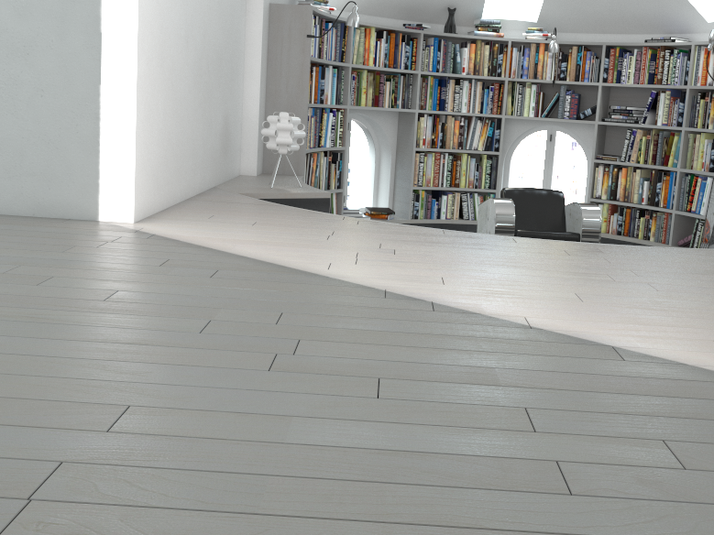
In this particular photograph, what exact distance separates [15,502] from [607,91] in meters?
7.71

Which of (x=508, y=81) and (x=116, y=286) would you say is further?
(x=508, y=81)

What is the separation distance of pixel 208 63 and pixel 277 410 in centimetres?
382

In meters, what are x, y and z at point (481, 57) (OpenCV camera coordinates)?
(1.26, -2.13, 8.10)

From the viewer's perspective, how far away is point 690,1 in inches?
280

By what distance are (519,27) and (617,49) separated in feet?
3.54

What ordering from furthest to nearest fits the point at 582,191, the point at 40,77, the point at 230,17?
the point at 582,191 → the point at 230,17 → the point at 40,77

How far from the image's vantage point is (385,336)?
2.24 m

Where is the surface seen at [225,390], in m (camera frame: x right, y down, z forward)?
(-0.28, 0.26, 1.77)

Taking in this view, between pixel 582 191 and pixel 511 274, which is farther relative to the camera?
pixel 582 191

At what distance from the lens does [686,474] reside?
1.47 meters

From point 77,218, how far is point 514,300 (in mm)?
2178

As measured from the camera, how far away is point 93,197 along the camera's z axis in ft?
12.6

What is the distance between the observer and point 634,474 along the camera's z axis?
1.47m

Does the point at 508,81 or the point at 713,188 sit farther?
the point at 508,81

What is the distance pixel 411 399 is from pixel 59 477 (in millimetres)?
734

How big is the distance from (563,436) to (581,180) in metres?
32.5

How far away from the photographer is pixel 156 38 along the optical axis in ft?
13.0

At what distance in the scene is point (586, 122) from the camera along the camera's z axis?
7.98 meters

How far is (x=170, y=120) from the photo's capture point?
433 centimetres

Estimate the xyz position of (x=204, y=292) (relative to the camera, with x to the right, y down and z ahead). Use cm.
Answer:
(-48, 8, 261)

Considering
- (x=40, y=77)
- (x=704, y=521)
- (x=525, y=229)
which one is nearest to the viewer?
(x=704, y=521)

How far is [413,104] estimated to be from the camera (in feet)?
26.3
